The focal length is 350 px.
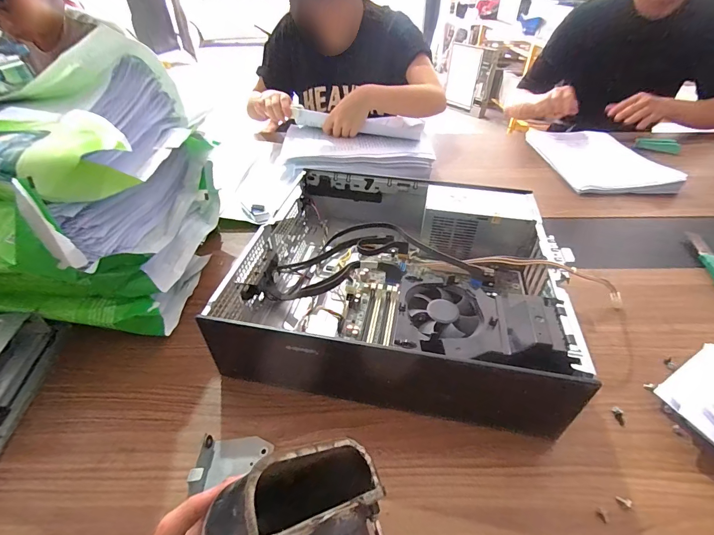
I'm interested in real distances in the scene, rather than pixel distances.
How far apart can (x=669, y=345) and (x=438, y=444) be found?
33.0 cm

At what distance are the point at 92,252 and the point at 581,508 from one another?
0.531 m

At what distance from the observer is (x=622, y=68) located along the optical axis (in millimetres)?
1184

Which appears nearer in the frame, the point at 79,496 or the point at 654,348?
the point at 79,496

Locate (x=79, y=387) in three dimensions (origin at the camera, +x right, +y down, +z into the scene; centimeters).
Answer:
(-31.8, 13.8, 40.5)

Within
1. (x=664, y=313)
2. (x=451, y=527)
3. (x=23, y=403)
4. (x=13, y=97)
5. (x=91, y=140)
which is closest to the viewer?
(x=451, y=527)

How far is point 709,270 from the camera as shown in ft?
1.785

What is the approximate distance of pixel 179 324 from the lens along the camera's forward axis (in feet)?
1.502

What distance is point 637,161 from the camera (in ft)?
2.690

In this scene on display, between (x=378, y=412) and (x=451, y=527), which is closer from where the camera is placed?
(x=451, y=527)

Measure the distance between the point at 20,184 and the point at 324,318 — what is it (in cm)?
32.3

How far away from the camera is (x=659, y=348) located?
437 mm

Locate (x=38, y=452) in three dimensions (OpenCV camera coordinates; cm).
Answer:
(-32.4, 18.8, 35.8)

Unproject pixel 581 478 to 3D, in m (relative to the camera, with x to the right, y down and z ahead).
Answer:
(0.209, 0.197, 0.329)

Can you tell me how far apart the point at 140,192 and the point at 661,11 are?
1.510m

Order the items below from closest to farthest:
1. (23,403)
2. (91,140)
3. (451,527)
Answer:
(451,527)
(91,140)
(23,403)

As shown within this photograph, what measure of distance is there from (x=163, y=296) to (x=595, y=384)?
516 mm

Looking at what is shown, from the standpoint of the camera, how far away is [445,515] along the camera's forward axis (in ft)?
1.009

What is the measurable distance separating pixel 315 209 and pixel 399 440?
40.4cm

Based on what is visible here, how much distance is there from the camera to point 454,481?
1.074ft

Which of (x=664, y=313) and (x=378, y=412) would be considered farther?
(x=664, y=313)

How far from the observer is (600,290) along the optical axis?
0.493m

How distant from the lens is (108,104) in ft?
1.351
